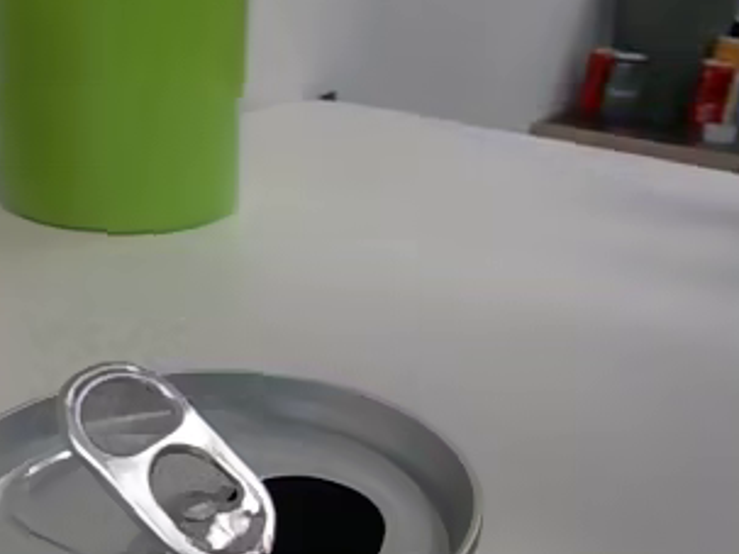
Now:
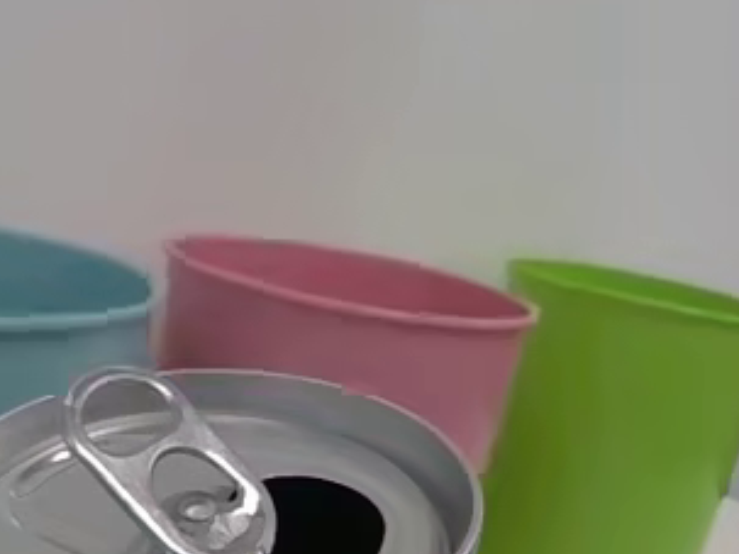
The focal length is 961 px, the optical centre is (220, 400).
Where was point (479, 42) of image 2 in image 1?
out of view
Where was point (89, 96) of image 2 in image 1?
out of view
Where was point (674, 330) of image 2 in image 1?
out of view
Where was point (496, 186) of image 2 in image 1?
out of view
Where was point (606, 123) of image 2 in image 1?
out of view
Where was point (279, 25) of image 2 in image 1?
out of view
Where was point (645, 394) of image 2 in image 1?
out of view
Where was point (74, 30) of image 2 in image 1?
out of view
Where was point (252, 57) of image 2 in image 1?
out of view
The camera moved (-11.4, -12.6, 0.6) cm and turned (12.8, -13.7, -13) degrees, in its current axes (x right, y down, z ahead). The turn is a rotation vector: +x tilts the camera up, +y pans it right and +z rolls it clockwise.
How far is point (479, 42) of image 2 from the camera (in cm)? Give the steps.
In image 1: out of view, so can't triangulate
Estimated depth: about 56.2 cm
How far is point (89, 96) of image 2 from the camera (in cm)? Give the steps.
In image 1: out of view, so can't triangulate
Estimated depth: about 44.3 cm
